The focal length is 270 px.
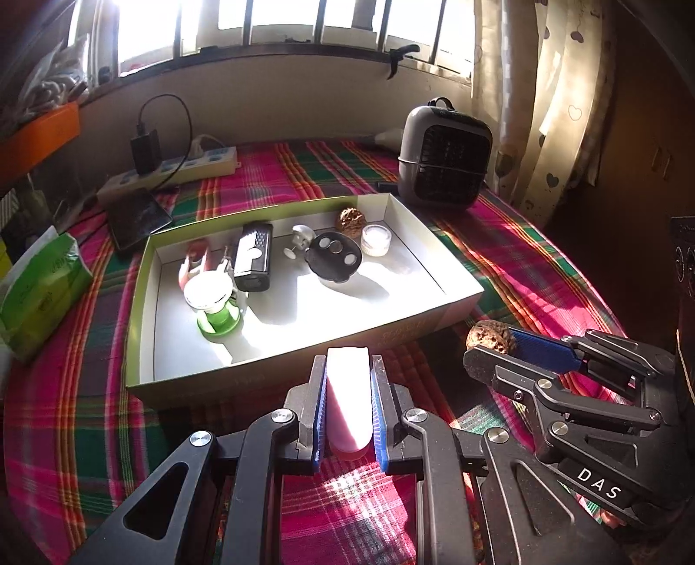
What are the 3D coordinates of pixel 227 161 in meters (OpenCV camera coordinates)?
(-0.178, -0.199, 0.334)

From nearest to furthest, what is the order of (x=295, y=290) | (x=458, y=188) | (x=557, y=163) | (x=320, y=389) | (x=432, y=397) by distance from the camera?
(x=320, y=389) < (x=432, y=397) < (x=295, y=290) < (x=458, y=188) < (x=557, y=163)

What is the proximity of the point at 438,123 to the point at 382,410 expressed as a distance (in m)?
0.291

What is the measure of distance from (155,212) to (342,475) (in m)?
0.334

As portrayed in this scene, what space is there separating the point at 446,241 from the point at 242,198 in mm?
248

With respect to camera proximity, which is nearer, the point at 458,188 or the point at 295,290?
the point at 295,290

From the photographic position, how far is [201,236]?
0.688 ft

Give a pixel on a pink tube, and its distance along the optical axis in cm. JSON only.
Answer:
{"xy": [348, 400], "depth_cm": 9.6}

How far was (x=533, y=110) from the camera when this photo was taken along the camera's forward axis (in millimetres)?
326

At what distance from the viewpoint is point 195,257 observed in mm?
197

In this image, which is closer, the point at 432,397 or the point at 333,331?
the point at 432,397

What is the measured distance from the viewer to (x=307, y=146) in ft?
1.518

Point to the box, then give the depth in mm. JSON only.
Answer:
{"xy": [143, 278], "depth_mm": 161}

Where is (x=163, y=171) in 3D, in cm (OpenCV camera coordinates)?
(-28.2, -19.0, 30.8)

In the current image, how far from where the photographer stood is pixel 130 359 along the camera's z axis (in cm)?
11.6

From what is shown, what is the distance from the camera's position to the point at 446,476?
0.171 ft

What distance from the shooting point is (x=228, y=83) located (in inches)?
13.76

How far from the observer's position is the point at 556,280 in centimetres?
26.9

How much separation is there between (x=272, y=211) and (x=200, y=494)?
222mm
